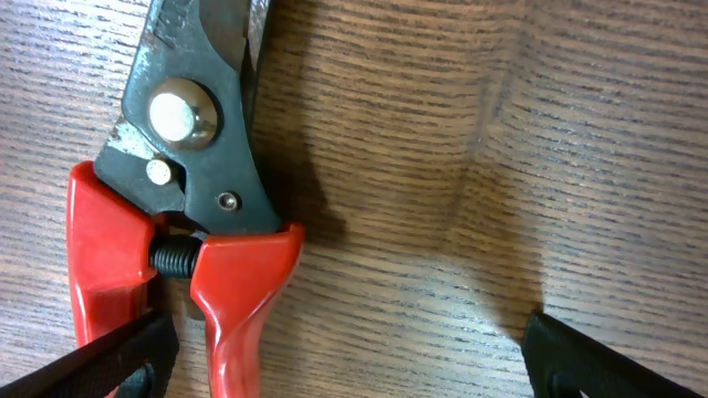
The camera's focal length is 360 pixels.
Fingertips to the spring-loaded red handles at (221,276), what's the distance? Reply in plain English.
The gap from the gripper tips to the spring-loaded red handles at (221,276) is around 3.7 cm.

